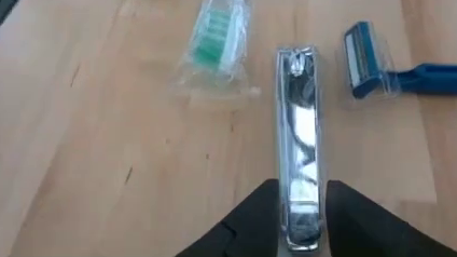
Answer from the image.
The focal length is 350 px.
Which side should I shove the nail clipper at (298,157) from, left or right, so it slides out of the frame across the more distant side edge?
right
To move the nail clipper at (298,157) onto the spot of the wrapped toothbrush at (217,35) by the shortest path, which way does it go in the image, right or left?
left
